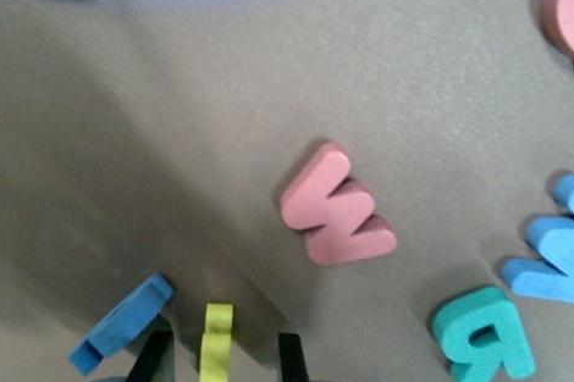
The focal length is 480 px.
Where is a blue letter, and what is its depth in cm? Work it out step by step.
Location: (120, 322)
Endpoints: (76, 368), (169, 282)
Apparent size = √((169 − 76)² + (368 − 282)²) = 127 px
Physical size ≈ 3.8 cm
Distance = focal length × physical size / apparent size = 480 × 3.8 / 127 = 14.4 cm
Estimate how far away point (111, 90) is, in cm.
12.5
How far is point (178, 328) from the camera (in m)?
0.157
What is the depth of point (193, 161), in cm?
13.3
